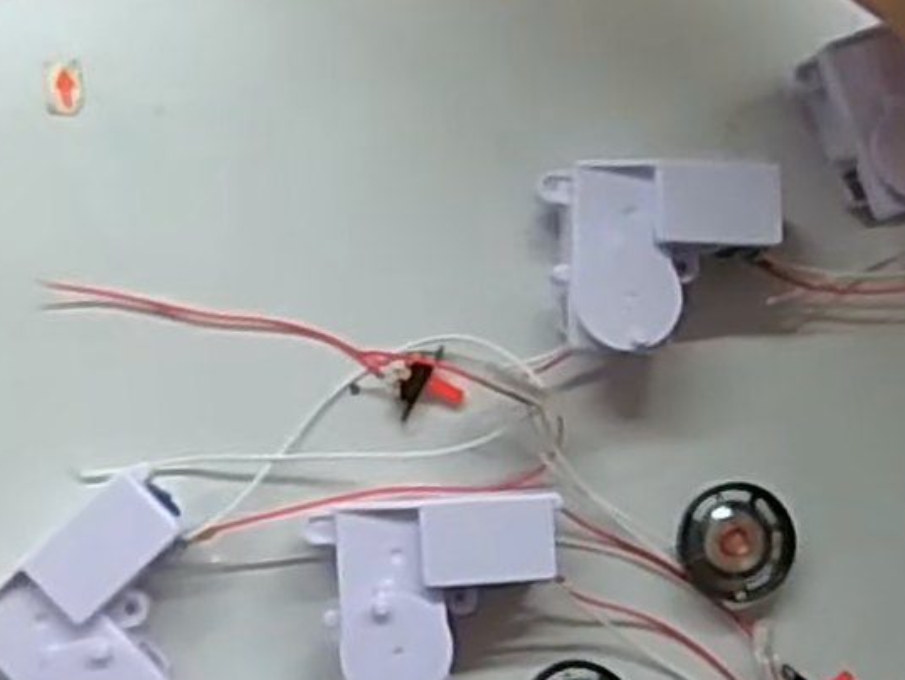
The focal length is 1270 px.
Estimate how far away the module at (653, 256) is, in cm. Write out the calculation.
Opposite edges: (539, 200), (783, 200)
Real span ≈ 5.3 cm
Apparent span = 783 − 539 = 244 px
Distance from the camera = focal length × real span / apparent span = 1270 × 5.3 / 244 = 27.6 cm
